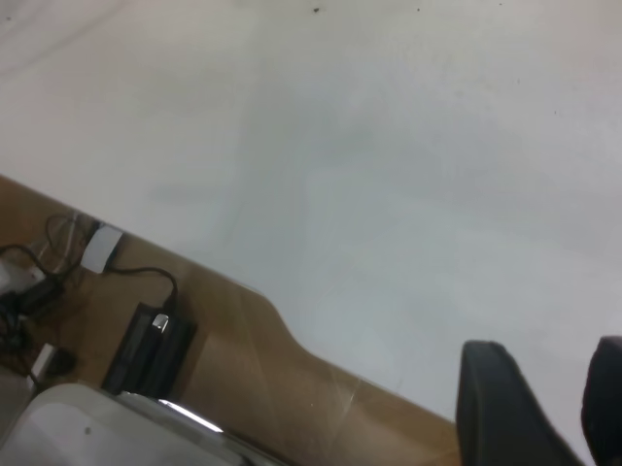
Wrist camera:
Is the spot at pixel (31, 362) further back in the scene than the spot at pixel (376, 445)? Answer yes or no. Answer: Yes.
Tell me the distance from the camera to the wooden floor at (292, 387). In millimeters, please. Answer: Approximately 1352 mm.
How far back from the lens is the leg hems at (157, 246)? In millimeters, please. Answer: I don't see any leg hems in this image.
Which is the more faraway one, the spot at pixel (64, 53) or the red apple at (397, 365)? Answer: I'd need a view that shows the red apple, and this one doesn't.
